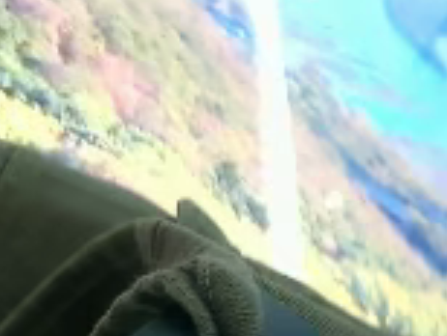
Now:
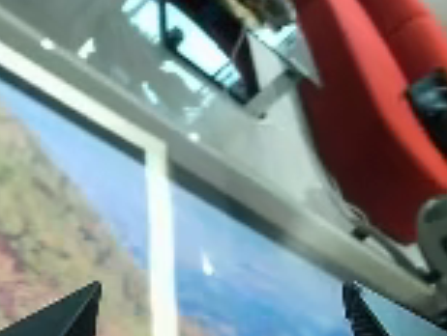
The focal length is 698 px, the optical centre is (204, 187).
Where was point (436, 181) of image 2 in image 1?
out of view
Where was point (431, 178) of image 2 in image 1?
out of view
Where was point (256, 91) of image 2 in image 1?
out of view
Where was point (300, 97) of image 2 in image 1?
out of view
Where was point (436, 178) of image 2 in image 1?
out of view
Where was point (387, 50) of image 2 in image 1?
out of view
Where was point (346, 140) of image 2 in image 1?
out of view
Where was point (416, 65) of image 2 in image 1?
out of view
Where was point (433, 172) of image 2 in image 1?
out of view
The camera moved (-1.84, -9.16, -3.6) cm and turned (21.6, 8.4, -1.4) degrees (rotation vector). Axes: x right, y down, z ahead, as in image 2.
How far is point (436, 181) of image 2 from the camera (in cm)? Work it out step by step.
In image 1: out of view, so can't triangulate
Depth ≈ 400.8 cm
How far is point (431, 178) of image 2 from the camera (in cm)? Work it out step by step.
In image 1: out of view, so can't triangulate
Depth ≈ 399.4 cm
